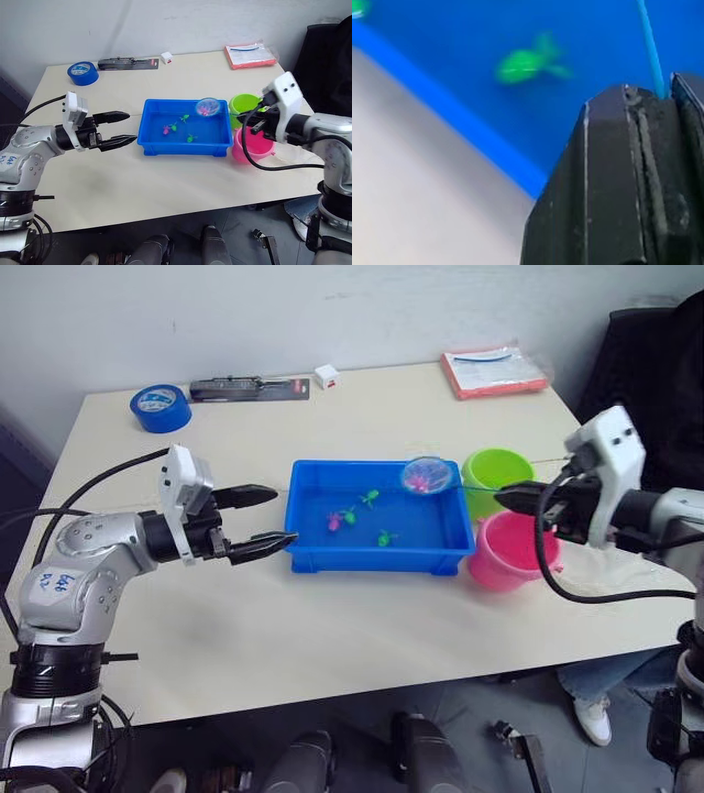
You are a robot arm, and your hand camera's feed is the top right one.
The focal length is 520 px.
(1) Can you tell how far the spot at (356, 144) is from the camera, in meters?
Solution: About 0.294 m from the camera.
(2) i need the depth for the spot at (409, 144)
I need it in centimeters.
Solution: The depth is 28.7 cm.
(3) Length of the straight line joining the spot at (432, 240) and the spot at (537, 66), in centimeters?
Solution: Best guess: 10.0 cm.
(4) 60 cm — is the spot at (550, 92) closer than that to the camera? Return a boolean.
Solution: true
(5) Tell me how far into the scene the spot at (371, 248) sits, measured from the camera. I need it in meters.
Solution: Somewhere near 0.271 m.
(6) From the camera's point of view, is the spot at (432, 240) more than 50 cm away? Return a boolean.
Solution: false
